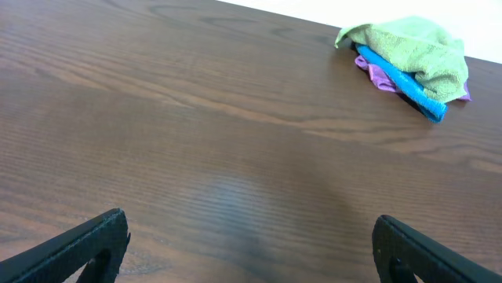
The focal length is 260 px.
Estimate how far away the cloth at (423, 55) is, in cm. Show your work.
Actual span ≈ 17.0 cm
Edge pixels: (366, 24), (466, 79)
Span in the image = √((466 - 366)² + (79 - 24)²) = 114 px
Distance = focal length × actual span / span in the image = 260 × 17.0 / 114 = 38.8 cm
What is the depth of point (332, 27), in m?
0.550
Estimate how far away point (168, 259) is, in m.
0.203
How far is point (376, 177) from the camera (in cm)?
29.3
